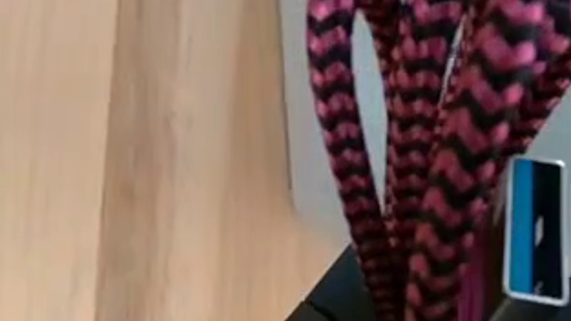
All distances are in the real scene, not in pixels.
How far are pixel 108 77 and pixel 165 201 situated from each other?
2.05 inches

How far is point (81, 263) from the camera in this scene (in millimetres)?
228

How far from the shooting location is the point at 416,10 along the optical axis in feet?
0.196

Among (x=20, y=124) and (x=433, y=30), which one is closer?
(x=433, y=30)

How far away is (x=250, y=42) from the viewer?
0.240 meters

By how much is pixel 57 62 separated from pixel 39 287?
3.18 inches

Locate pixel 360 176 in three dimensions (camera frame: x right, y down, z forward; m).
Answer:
(0.009, 0.002, 0.071)

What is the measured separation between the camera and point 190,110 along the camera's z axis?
9.24 inches

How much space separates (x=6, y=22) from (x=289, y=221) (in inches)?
5.26

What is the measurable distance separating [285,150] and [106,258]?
0.083 m

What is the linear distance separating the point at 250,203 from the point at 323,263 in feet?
0.163

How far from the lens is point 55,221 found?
22.1 centimetres

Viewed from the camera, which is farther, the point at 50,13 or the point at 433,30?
the point at 50,13

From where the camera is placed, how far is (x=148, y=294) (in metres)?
0.242

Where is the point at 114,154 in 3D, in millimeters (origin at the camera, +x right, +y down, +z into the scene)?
(-62, -3, 225)

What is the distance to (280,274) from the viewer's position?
26.8cm

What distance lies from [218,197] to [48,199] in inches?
2.48

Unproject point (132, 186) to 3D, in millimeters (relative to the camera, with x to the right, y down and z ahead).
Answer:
(-57, 10, 231)

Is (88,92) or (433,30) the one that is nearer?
(433,30)

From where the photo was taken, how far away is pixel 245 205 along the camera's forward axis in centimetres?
25.3

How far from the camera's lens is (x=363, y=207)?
0.235 feet
